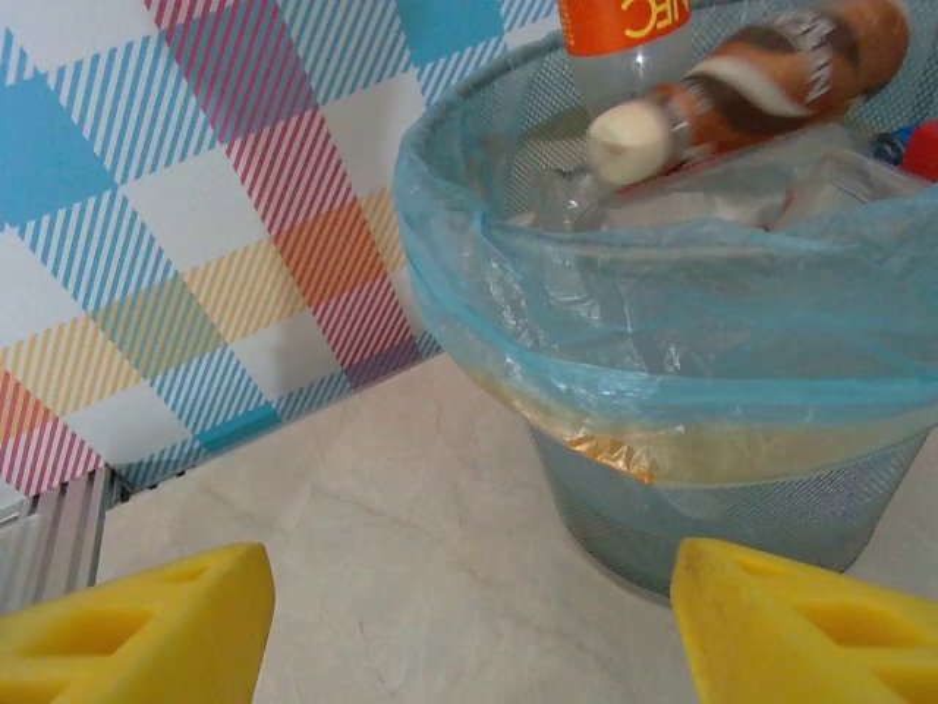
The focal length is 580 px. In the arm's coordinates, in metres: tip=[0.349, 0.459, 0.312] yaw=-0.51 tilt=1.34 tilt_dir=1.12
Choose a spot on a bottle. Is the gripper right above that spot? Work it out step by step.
Bottle: pixel (626, 44)
Where the gripper would land: below the picture
Error right in the picture ≈ 0.075 m
Error up in the picture ≈ 0.236 m
Picture right, in the arm's axes = (cos(yaw), sin(yaw)) = (cos(-0.51), sin(-0.51)) = (0.873, -0.488)
Picture up, in the arm's axes = (-sin(yaw), cos(yaw)) = (0.488, 0.873)
Move = error right × picture right + error up × picture up = 0.075 × (0.873, -0.488) + 0.236 × (0.488, 0.873) = (0.181, 0.169) m
Goal = tip + move = (0.349, 0.459) + (0.181, 0.169) = (0.530, 0.628) m
Distance to move = √(0.181² + 0.169²) = 0.248 m
Lined up (within 0.02 m)? 0.248 ≥ 0.02, so no
